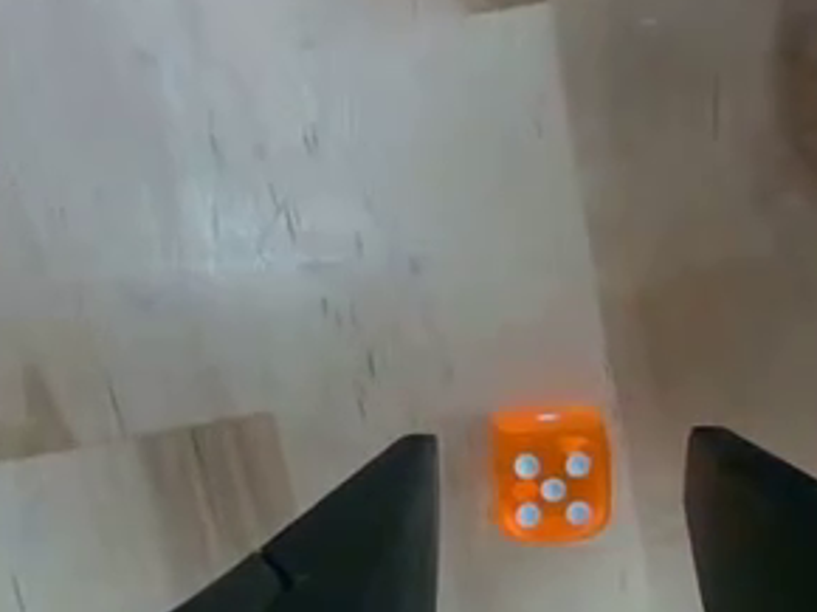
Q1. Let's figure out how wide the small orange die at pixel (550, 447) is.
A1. ~15 mm

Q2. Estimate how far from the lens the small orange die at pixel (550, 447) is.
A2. ~116 mm

